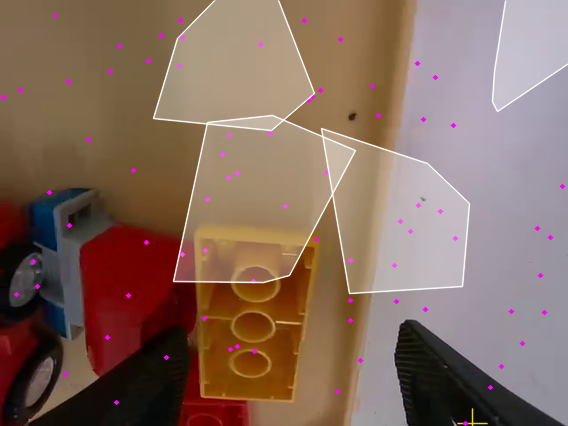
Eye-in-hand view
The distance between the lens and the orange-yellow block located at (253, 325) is 106mm.
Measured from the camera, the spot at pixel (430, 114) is 101mm away.
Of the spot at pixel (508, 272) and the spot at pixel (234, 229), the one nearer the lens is the spot at pixel (234, 229).
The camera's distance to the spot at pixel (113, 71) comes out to 93mm.
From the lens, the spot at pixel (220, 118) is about 99mm away.
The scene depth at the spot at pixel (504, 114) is 101mm.
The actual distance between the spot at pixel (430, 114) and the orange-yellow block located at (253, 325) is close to 82mm.
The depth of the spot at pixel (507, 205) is 114mm.
